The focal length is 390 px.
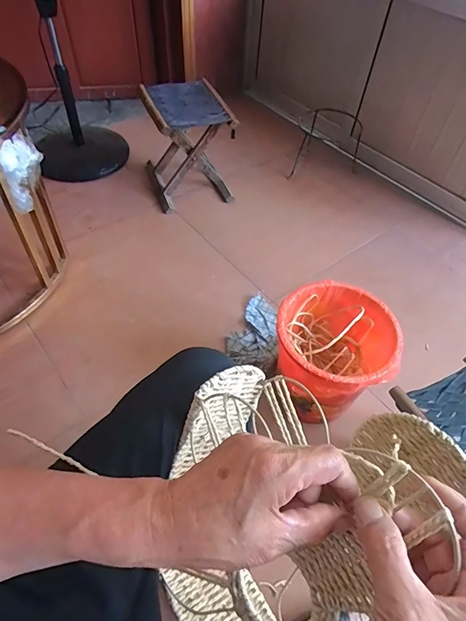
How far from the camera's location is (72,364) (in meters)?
0.991

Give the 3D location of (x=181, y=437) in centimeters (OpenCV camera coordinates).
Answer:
(-5.6, 13.7, 42.1)

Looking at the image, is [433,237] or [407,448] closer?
[407,448]

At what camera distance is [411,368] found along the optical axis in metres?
1.085

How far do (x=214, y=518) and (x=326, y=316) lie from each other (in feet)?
2.284

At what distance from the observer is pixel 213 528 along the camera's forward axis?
0.256 meters

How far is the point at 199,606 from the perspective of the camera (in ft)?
1.479

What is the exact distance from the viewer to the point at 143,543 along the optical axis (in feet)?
0.855

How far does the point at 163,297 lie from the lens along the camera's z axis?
1.156 m

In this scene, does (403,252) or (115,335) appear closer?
(115,335)

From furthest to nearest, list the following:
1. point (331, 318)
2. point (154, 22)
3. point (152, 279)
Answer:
point (154, 22)
point (152, 279)
point (331, 318)

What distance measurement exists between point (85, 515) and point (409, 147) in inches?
63.23

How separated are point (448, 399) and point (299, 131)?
123.5cm

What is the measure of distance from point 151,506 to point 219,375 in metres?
0.169

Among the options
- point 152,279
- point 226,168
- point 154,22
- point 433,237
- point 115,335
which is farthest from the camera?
point 154,22

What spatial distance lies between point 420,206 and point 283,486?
1468mm

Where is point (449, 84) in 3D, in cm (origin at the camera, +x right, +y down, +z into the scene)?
(71.5, -74.8, 128.7)

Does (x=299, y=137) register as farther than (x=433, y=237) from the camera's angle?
Yes

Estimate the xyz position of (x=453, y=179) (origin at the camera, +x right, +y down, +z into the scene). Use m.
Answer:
(0.776, -0.463, 1.371)

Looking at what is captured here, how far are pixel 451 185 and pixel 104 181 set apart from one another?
1.268 metres

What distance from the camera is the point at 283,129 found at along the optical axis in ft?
5.231

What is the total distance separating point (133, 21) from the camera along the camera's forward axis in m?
1.859

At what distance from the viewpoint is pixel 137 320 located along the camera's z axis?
110.0cm
